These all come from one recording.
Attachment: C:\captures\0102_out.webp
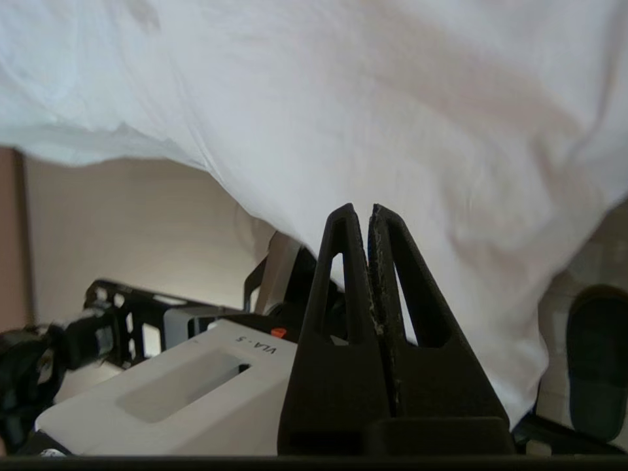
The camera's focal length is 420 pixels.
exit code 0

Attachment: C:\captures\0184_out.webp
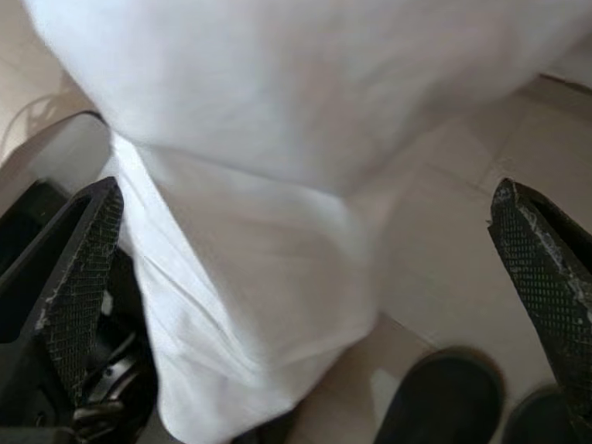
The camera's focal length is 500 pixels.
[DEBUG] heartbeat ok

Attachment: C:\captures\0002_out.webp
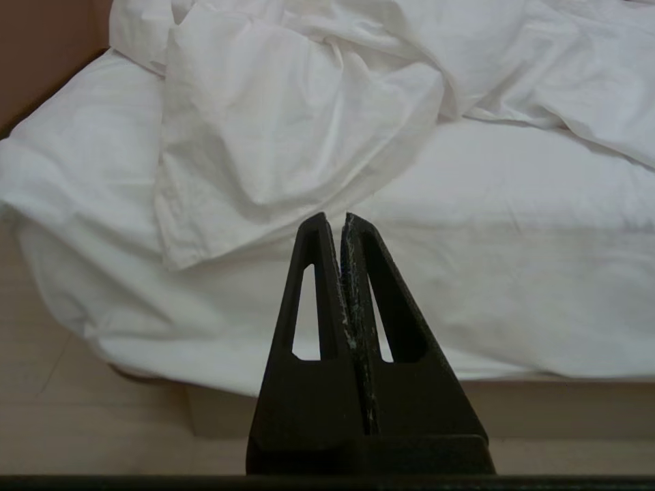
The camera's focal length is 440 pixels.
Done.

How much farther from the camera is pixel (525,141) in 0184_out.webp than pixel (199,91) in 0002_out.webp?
9.8 inches.
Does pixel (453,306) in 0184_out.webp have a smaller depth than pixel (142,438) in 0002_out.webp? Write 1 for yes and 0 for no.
1
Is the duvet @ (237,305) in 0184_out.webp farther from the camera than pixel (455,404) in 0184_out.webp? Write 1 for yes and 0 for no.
0
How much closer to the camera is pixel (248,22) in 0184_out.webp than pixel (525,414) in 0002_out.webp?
25.8 inches.
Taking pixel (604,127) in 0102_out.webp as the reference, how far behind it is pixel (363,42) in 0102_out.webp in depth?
1.8 inches.
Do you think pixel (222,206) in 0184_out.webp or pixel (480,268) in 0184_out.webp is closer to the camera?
Pixel (222,206) in 0184_out.webp.
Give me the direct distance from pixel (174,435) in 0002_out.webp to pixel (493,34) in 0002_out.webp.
30.0 inches.
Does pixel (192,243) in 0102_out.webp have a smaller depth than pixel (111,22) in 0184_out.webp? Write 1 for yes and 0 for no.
0
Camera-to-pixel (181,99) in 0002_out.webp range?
15.0 inches.
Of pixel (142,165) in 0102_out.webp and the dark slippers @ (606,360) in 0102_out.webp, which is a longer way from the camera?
Pixel (142,165) in 0102_out.webp.
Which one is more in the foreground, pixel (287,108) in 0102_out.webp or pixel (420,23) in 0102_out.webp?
Pixel (420,23) in 0102_out.webp.
